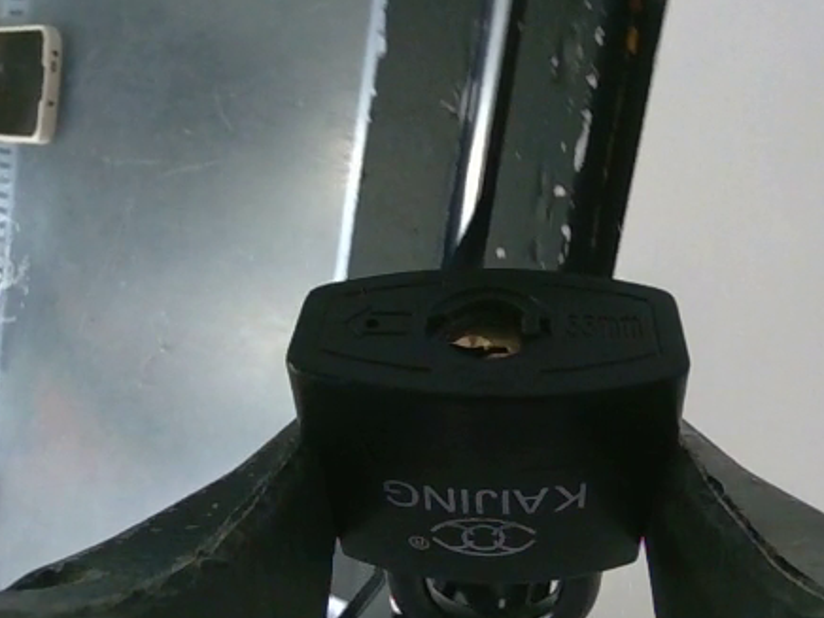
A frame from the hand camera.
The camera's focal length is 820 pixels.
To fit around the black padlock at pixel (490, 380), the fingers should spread 5.4 centimetres.
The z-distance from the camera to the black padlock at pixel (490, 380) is 10.8 centimetres.
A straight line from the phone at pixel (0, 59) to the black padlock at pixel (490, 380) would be 62.1 centimetres long.
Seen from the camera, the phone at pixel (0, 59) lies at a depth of 57.8 centimetres.
